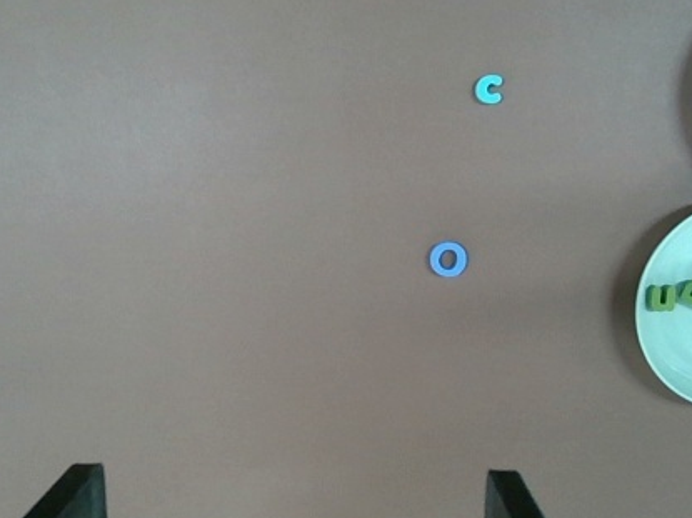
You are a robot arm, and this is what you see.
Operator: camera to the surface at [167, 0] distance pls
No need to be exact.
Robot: 566 mm
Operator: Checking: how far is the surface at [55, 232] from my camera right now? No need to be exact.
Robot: 600 mm
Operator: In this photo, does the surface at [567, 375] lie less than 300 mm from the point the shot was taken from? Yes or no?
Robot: no
